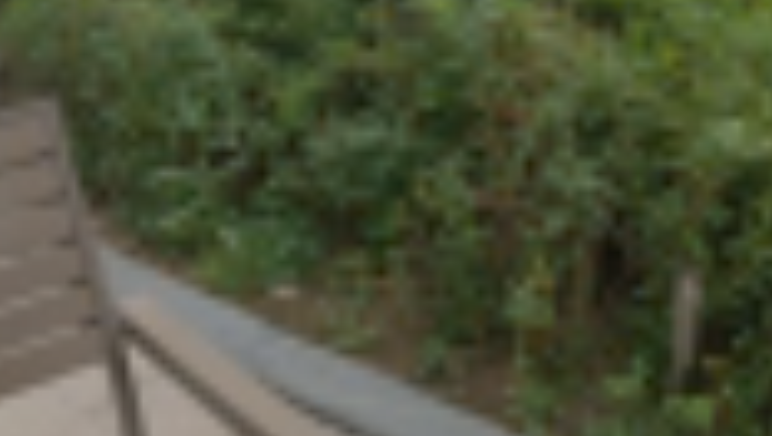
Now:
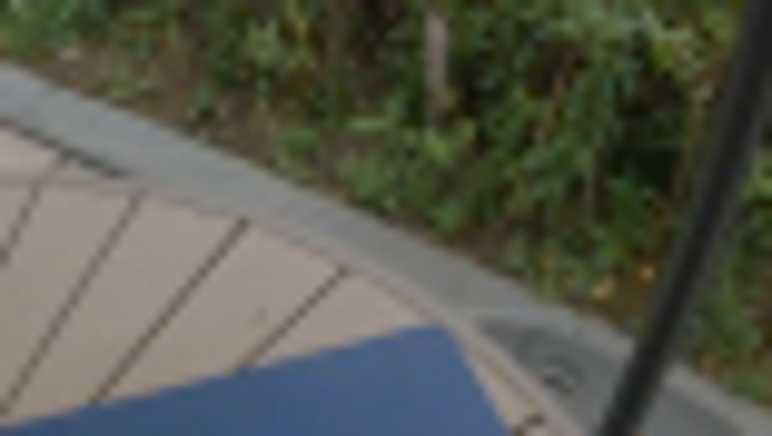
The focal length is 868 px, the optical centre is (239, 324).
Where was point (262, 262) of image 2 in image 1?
out of view
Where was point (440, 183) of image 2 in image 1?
out of view
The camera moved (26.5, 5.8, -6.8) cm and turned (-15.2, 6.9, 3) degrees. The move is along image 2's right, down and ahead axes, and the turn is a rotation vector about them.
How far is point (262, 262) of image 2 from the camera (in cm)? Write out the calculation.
In image 1: out of view, so can't triangulate
Estimated depth ≈ 50.2 cm
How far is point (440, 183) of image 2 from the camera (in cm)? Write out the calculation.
In image 1: out of view, so can't triangulate
Estimated depth ≈ 159.8 cm
